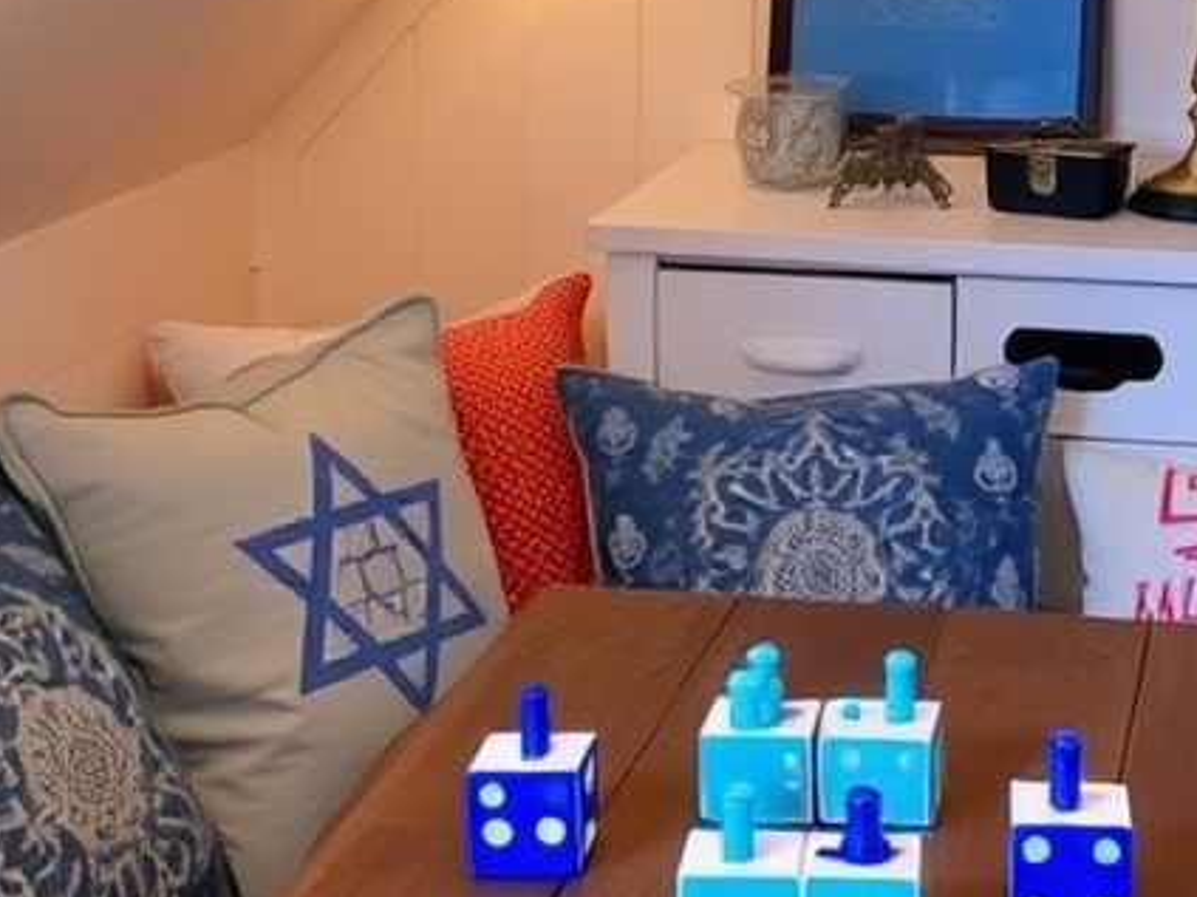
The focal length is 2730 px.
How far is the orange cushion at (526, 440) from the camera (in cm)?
273.0
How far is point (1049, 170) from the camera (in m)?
2.77
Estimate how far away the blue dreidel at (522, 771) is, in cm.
167.4
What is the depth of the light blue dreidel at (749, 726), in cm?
163.4
